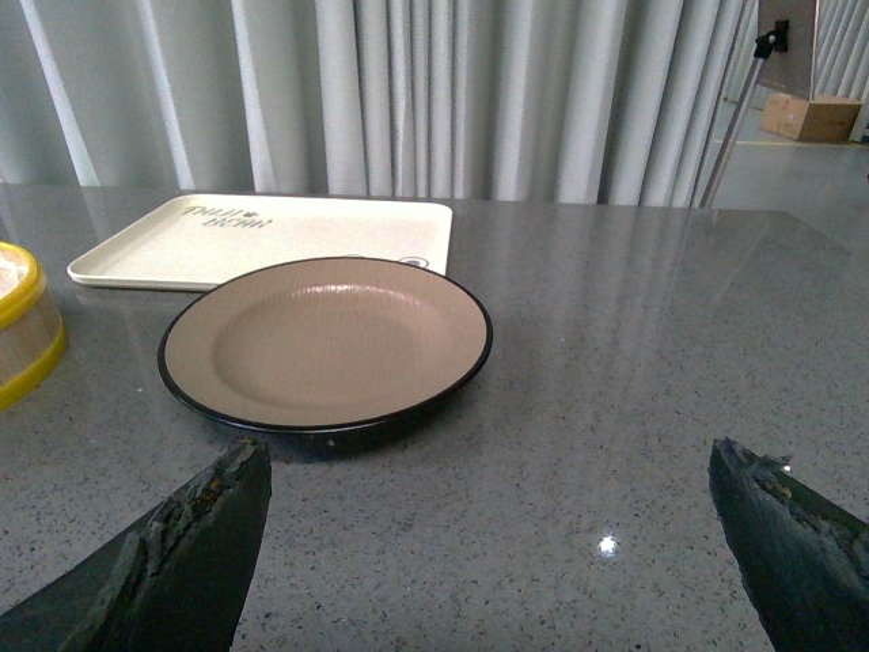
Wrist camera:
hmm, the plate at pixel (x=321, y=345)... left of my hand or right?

I'm going with left.

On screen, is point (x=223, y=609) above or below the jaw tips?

In the photo, point (x=223, y=609) is below the jaw tips.

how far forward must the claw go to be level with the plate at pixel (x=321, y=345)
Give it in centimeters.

26 centimeters ahead.

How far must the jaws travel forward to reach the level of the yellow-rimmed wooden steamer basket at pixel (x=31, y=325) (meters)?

About 0.25 meters.

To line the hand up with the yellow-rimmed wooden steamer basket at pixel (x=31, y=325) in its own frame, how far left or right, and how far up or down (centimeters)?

The gripper should go 29 centimeters to the left and 12 centimeters down.

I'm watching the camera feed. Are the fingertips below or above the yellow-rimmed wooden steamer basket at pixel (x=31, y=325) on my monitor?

The fingertips appear below the yellow-rimmed wooden steamer basket at pixel (x=31, y=325) in the shot.

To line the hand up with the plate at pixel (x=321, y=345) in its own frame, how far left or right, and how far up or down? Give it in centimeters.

Aligning the claw with the plate at pixel (x=321, y=345) in the tool frame takes 9 centimeters to the left and 14 centimeters down.

